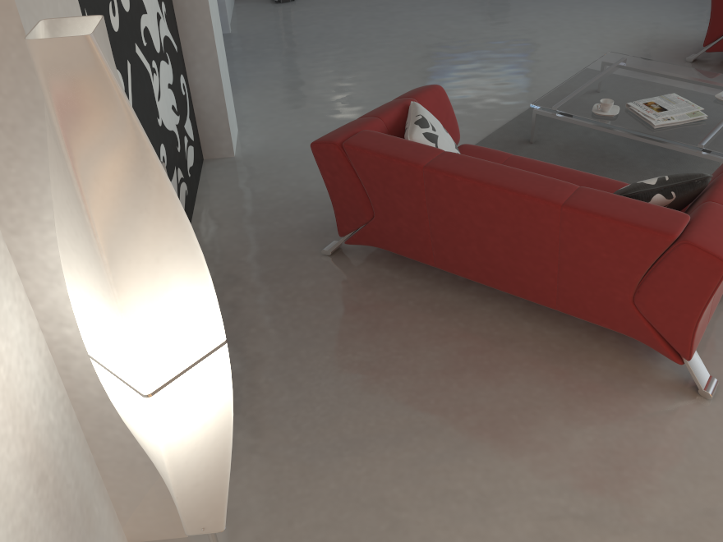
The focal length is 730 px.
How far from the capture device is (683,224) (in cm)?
253

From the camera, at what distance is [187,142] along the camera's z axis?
4.21 metres

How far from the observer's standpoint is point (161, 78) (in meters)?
3.65

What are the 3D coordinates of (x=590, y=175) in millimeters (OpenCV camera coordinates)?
(1104, -462, 3513)

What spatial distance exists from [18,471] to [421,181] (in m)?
1.88

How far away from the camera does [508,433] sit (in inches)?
109

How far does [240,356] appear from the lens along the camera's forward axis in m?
3.18

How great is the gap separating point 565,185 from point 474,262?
0.56 m

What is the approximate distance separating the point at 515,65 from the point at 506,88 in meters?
0.47

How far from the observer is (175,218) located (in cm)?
143

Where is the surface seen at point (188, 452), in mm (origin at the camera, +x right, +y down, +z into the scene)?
(-411, 431, 1732)

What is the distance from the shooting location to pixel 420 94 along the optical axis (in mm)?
3661

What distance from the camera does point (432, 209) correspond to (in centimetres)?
310

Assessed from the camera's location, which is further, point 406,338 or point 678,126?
point 678,126

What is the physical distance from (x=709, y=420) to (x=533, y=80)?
3387 millimetres

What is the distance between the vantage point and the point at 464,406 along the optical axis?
2877 mm

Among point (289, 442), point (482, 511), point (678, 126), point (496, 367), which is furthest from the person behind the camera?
point (678, 126)

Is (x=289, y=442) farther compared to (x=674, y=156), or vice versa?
(x=674, y=156)

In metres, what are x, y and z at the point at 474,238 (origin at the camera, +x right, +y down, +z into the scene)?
(0.48, -0.14, 3.06)

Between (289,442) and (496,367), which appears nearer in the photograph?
(289,442)

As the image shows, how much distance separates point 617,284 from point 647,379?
0.47 meters

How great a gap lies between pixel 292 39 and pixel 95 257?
554 centimetres

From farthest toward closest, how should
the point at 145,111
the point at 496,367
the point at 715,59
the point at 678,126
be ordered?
the point at 715,59 > the point at 678,126 > the point at 145,111 > the point at 496,367
